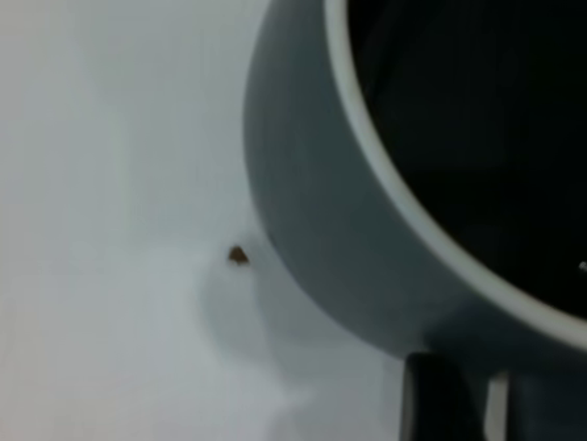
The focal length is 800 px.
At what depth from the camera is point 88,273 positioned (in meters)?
0.183

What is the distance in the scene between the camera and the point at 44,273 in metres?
0.182

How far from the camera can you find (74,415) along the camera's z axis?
18.0cm

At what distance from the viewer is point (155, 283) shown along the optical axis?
0.184 m

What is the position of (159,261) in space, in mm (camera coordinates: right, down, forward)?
(-31, 9, 185)

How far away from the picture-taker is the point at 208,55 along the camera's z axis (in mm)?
192

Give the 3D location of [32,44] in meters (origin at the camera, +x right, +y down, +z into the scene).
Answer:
(-0.062, -0.042, 0.187)

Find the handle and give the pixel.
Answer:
(566, 435)

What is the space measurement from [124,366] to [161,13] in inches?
3.31

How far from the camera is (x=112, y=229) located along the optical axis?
0.606 ft

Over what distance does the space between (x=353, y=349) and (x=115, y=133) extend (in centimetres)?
7.6

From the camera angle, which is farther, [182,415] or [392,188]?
[182,415]

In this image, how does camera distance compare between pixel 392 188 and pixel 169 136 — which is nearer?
pixel 392 188

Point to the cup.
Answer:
(303,170)

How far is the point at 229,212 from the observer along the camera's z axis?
188mm

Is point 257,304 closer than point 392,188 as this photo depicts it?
No

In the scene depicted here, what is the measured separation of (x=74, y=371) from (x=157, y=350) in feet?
0.062

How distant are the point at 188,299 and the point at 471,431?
0.096 metres

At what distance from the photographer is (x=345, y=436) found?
18.6cm
